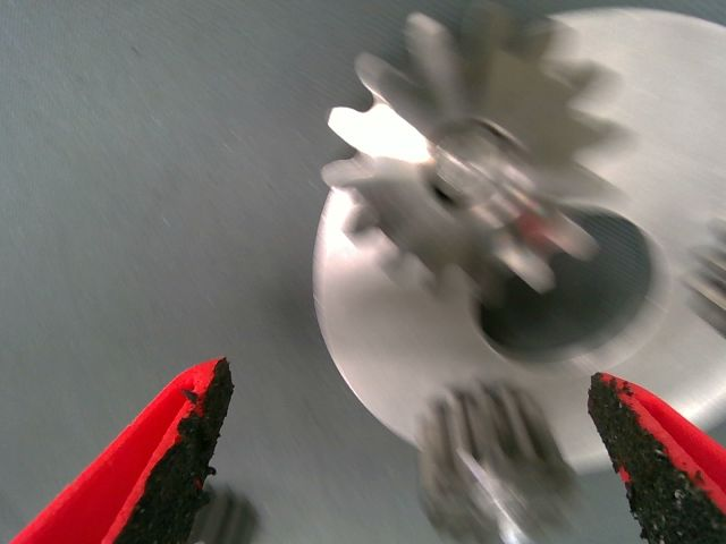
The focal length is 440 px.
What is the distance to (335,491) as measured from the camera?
0.167 meters

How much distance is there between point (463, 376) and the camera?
137mm

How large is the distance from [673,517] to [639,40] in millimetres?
94

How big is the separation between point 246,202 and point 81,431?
0.111 m

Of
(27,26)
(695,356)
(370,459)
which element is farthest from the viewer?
(370,459)

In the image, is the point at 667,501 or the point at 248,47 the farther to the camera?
the point at 248,47

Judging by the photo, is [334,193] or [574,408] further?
[574,408]

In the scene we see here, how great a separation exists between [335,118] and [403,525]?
15.5 cm

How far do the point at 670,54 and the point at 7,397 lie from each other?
22.2cm

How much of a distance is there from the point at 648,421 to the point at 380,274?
69 millimetres

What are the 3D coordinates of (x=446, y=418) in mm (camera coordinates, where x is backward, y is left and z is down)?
(-139, -24, 44)

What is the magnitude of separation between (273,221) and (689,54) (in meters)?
0.107

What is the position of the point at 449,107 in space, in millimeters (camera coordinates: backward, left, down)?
(-95, -17, -37)

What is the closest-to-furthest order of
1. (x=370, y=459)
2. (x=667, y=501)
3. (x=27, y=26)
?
(x=667, y=501), (x=27, y=26), (x=370, y=459)

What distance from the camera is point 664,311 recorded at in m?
0.126

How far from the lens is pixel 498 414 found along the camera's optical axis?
132mm

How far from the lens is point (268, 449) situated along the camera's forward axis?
15.8 centimetres

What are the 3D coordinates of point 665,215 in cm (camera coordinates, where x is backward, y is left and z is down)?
(-11.4, -7.6, -1.6)

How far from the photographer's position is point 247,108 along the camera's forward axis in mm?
111

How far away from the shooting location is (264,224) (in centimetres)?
12.4

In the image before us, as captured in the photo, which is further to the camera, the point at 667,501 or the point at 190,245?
the point at 190,245

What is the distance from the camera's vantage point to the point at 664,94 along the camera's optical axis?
10.1cm

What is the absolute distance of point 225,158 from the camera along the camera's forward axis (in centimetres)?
11.7
